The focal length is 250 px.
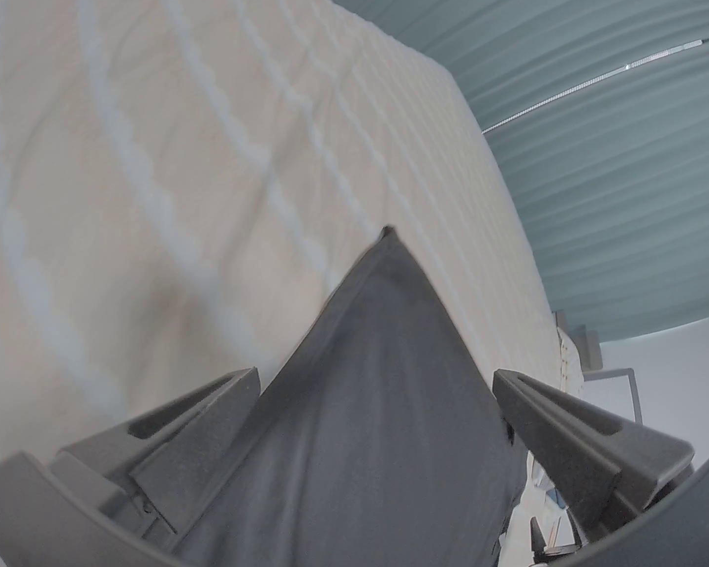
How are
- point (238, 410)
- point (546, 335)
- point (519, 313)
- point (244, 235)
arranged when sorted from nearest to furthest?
point (238, 410) → point (244, 235) → point (519, 313) → point (546, 335)

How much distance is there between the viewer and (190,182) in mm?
129

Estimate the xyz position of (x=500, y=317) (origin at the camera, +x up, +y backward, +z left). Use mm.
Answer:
(-74, -461, -287)

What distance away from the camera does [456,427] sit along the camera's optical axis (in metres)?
0.269

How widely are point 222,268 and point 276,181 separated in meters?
0.077

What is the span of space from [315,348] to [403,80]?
512mm

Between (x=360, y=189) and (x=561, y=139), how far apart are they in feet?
4.544

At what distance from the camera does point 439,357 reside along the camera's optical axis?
10.48 inches

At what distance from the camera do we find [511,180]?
1.167m

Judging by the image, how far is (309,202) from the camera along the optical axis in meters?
0.190

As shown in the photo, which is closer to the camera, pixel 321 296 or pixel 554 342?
pixel 321 296

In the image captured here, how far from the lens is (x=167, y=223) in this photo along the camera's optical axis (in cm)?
11.9

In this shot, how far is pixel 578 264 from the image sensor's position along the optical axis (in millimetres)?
1214

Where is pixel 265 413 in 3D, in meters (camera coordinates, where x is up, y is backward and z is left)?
(-0.074, -0.134, 0.050)

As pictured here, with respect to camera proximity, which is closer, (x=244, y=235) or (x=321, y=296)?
(x=244, y=235)

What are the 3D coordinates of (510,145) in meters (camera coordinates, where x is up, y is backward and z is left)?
(0.713, -1.071, -0.821)

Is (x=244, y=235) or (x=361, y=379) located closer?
(x=244, y=235)

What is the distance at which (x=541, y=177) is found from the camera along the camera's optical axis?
107.7cm

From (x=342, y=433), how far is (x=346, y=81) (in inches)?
14.47

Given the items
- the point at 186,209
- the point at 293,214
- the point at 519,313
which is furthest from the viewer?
the point at 519,313

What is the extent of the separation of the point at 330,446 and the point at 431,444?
0.129m

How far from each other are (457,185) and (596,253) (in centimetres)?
139.0

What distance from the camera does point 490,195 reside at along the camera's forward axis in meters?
0.659
